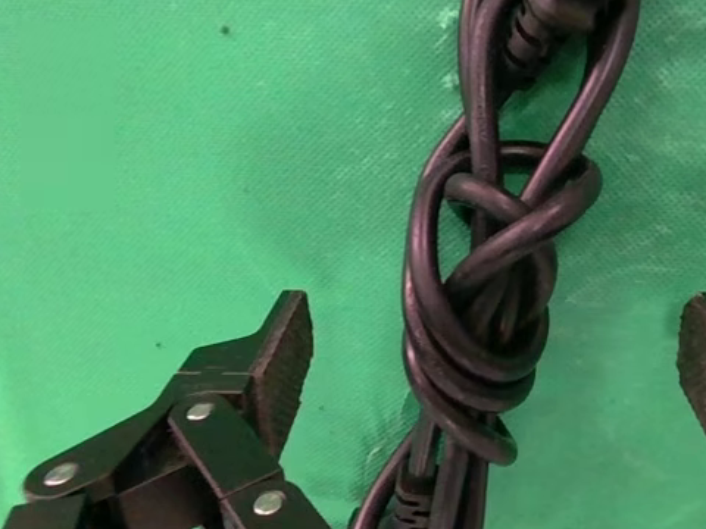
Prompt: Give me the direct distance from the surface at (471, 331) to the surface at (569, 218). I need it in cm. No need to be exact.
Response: 3 cm

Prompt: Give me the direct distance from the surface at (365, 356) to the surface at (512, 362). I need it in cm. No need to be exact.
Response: 6 cm

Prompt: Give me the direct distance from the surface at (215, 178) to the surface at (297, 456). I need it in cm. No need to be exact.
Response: 9 cm

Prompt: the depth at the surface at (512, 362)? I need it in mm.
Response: 146 mm

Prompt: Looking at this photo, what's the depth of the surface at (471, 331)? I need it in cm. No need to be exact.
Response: 15 cm

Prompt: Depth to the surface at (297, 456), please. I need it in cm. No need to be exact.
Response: 22 cm

